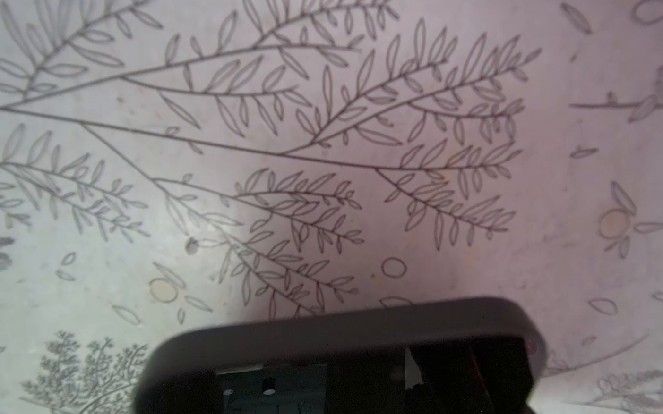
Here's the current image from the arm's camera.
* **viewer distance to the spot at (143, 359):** 99 millimetres
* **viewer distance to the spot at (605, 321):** 84 millimetres
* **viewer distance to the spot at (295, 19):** 64 millimetres
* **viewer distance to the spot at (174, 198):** 80 millimetres
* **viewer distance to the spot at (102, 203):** 82 millimetres
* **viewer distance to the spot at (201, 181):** 78 millimetres
